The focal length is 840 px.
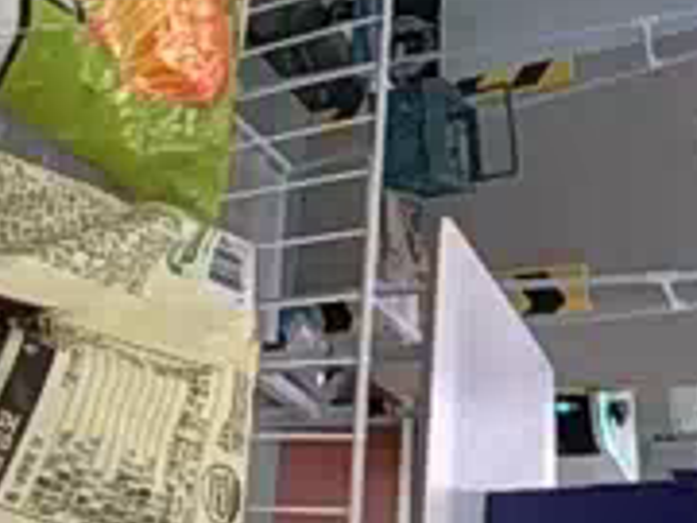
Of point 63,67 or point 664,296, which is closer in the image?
point 63,67

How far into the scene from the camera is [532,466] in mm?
1329

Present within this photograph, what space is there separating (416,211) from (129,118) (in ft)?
5.178

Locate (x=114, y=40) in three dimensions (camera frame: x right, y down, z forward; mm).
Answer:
(-82, -77, 288)

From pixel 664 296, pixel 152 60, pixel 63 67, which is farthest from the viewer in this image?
pixel 664 296

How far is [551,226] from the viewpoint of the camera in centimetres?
218.4

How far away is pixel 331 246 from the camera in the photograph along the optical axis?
2356 mm

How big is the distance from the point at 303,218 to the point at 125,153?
204.2cm

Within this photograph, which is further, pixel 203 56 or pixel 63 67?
pixel 203 56

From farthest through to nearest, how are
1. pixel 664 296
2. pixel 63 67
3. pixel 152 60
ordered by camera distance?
1. pixel 664 296
2. pixel 152 60
3. pixel 63 67

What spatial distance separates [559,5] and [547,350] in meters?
0.979

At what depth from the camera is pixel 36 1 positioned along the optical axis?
0.863ft

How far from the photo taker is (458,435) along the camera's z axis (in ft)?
3.666

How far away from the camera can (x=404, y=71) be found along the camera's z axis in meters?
2.598

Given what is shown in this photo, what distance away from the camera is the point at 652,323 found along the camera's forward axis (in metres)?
2.101

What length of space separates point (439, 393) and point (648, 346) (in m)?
1.248

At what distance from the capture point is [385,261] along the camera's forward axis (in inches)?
70.37

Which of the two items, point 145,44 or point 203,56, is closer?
point 145,44

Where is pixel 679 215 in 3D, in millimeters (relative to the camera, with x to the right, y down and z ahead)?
(758, -107, 2044)

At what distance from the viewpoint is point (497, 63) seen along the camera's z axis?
2.475 meters

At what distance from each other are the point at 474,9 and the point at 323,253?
891 millimetres

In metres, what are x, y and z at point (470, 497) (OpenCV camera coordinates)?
(0.154, 0.307, 1.110)

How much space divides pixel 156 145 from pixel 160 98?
1.7cm
